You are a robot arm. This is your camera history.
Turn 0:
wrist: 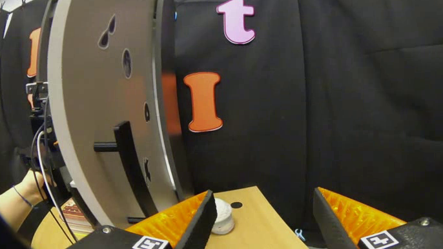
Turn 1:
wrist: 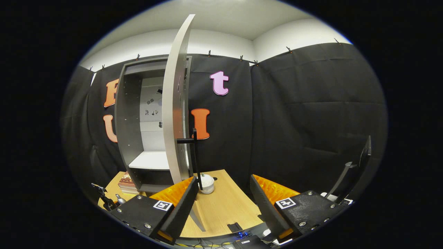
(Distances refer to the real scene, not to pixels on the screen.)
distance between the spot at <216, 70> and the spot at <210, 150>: 88 cm
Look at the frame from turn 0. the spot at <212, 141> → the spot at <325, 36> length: 82 cm
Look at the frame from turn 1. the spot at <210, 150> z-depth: 101 cm
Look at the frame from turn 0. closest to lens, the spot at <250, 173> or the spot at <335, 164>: The spot at <335, 164>
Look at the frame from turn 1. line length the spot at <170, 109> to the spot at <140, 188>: 71 cm
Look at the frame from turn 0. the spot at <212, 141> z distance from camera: 99 cm
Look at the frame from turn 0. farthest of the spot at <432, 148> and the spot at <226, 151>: The spot at <226, 151>
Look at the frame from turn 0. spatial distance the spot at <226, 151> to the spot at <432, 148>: 89 cm
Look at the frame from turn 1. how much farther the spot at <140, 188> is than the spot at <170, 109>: 31 cm
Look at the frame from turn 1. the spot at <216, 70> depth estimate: 96 cm
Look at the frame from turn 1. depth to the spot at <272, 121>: 93 cm
